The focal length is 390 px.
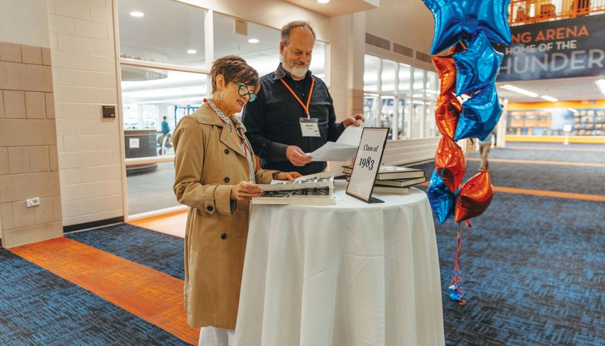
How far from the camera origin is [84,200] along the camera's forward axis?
439 centimetres

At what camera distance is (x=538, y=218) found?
203 inches

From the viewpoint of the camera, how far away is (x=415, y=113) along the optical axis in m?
13.2

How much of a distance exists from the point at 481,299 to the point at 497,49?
154 inches

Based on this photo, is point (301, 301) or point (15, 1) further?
point (15, 1)

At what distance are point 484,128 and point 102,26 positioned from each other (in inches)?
164

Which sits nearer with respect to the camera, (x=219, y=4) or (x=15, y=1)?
(x=15, y=1)

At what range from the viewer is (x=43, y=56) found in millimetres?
3920

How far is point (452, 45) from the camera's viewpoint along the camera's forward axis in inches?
94.3

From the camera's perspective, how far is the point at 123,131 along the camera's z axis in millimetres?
4660

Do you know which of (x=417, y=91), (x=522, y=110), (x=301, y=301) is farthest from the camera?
(x=522, y=110)

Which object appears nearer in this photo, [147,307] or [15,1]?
[147,307]

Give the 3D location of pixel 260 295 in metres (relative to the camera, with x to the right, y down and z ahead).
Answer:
(-0.16, 0.46, 1.44)

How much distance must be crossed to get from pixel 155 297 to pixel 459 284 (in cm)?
219

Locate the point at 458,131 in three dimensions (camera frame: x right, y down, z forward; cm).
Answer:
(98, -26, 244)

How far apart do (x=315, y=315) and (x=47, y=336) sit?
5.86 feet

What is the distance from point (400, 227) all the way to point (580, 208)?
582 centimetres

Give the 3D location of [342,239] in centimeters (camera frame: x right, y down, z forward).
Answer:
(13, 22, 129)

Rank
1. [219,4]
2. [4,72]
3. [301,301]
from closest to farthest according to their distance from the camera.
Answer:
[301,301], [4,72], [219,4]

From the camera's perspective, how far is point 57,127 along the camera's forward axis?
4121 mm

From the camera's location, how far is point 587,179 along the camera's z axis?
8695 mm

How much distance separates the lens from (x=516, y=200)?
250 inches

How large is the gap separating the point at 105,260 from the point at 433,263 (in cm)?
299
